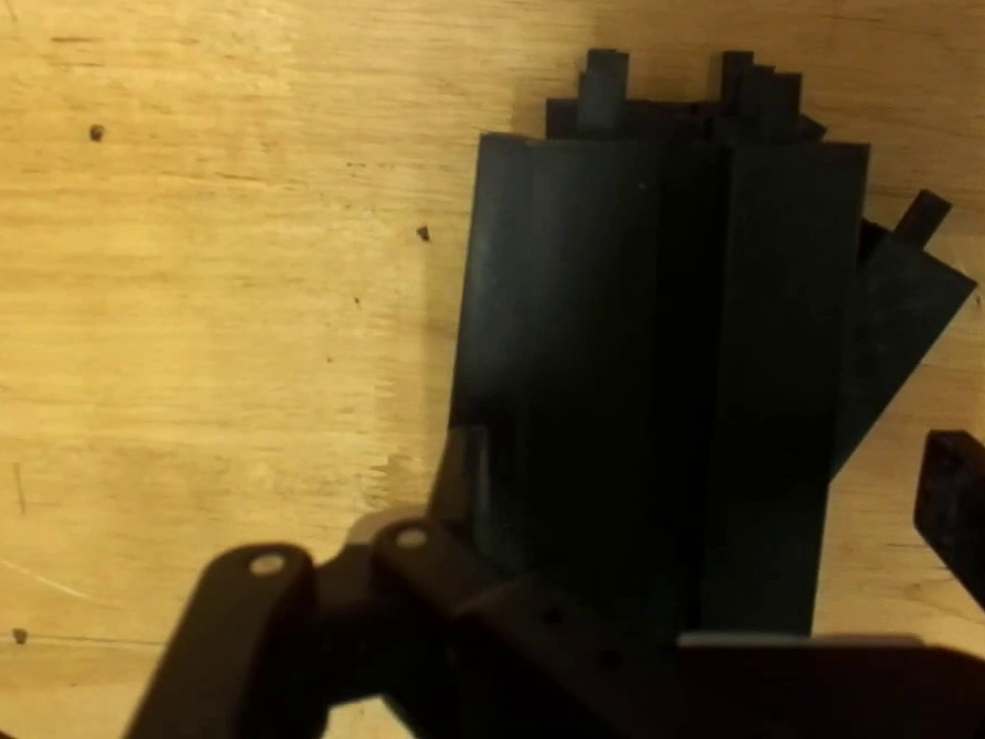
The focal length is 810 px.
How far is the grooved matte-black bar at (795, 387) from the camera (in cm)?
16.5
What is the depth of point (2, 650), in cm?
27.2
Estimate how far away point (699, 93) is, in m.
0.214
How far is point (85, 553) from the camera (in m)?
0.260
